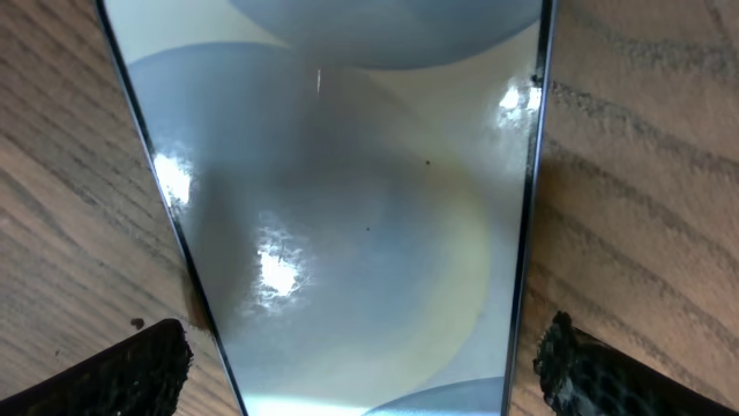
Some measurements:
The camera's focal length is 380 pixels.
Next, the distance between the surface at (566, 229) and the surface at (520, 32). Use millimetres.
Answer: approx. 46 mm
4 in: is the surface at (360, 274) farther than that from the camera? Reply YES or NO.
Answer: NO
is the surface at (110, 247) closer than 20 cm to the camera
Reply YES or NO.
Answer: YES
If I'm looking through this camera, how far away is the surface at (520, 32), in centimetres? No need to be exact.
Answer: approx. 7 cm
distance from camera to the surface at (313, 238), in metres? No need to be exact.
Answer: approx. 0.09 m
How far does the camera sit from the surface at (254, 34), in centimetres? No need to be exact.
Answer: approx. 7 cm
